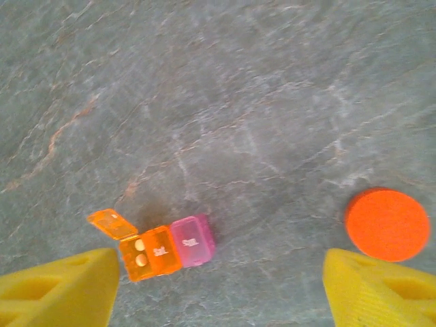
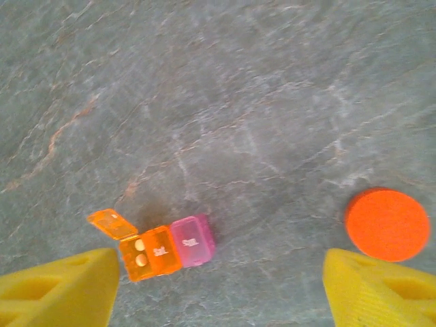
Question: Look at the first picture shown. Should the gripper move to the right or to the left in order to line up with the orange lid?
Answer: right

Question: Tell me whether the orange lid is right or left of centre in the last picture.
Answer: right

